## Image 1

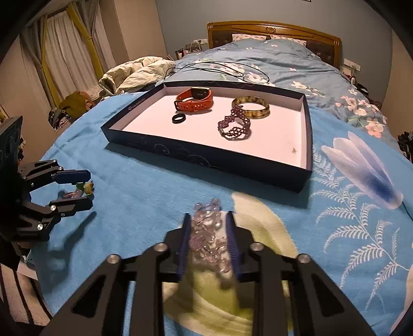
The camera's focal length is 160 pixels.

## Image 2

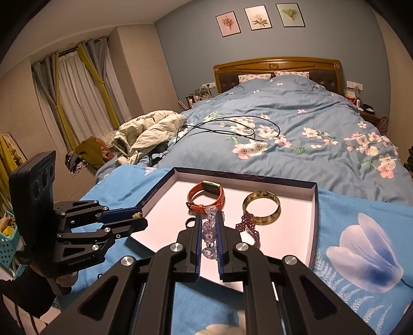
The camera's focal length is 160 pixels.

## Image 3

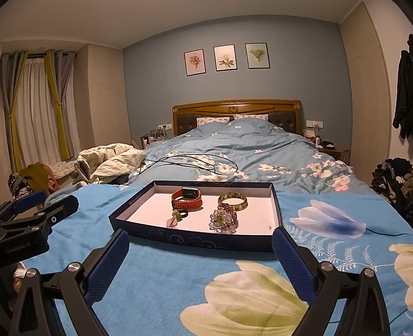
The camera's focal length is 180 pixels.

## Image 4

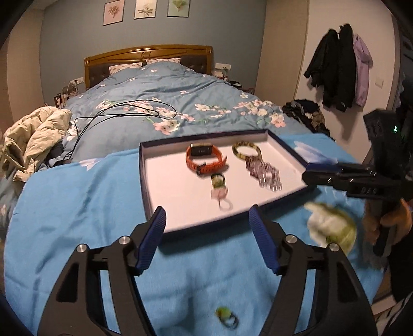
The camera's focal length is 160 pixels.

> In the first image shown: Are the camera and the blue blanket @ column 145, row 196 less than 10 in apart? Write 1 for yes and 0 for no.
1
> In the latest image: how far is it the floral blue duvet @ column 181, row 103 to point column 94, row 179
Close to 30.1 in.
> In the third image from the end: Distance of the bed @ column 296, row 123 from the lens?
I'd estimate 28.4 in.
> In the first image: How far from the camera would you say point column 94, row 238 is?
Close to 5.0 in.
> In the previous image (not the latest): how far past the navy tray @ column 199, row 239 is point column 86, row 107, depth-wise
Just about 71.6 in.
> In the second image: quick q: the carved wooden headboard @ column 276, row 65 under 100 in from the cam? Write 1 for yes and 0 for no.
1
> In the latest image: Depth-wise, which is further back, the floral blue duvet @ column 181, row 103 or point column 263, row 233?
That would be the floral blue duvet @ column 181, row 103.
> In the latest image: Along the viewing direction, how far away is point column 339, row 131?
I'd estimate 47.0 in.
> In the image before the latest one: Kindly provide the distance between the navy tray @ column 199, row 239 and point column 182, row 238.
About 1.0 in, straight-line.
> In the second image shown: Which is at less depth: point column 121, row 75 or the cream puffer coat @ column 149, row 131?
Pretty sure it's the cream puffer coat @ column 149, row 131.
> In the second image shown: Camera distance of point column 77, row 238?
Roughly 4.2 in.
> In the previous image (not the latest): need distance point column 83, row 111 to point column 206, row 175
approx 96.9 in
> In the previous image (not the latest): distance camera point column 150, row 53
About 94.1 in.
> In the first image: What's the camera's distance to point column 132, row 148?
Roughly 8.3 in from the viewpoint.
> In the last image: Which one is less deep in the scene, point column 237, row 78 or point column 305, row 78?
point column 305, row 78
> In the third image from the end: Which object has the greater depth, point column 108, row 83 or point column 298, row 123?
The farther one is point column 108, row 83.
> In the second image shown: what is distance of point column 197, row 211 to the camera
It's about 10.4 in away.
